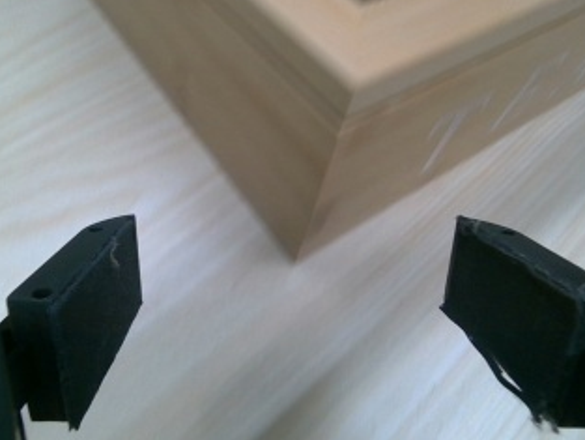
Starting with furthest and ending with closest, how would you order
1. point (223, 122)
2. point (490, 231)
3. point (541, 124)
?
1. point (541, 124)
2. point (223, 122)
3. point (490, 231)

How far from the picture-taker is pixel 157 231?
0.162 meters

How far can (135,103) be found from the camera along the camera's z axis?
0.648ft

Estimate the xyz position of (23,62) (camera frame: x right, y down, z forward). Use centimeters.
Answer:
(-14.4, -8.4, 20.3)

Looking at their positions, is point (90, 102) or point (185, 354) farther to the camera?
point (90, 102)

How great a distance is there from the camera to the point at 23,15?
0.736 feet

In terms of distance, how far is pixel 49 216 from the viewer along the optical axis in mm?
158

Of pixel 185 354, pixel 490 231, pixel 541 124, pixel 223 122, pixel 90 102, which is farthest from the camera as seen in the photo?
pixel 541 124

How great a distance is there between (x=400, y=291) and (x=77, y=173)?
145 millimetres

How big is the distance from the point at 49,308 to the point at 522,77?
0.181 m

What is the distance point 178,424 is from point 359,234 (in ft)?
0.326

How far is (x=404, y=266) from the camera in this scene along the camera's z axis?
0.556 feet

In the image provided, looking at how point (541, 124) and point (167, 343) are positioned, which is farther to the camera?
point (541, 124)

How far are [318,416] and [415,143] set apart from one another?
9.9 centimetres

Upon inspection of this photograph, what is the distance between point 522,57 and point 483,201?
0.216 ft

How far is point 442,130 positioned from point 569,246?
0.286ft

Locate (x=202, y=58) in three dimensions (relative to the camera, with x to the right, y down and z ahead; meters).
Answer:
(-0.034, -0.060, 0.149)

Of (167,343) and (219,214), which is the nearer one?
(167,343)

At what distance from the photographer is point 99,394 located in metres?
0.127

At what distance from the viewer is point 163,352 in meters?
0.138

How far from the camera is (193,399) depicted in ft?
0.432

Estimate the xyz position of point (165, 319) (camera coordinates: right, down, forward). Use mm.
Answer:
(-46, 36, 144)

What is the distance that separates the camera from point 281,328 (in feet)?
0.487
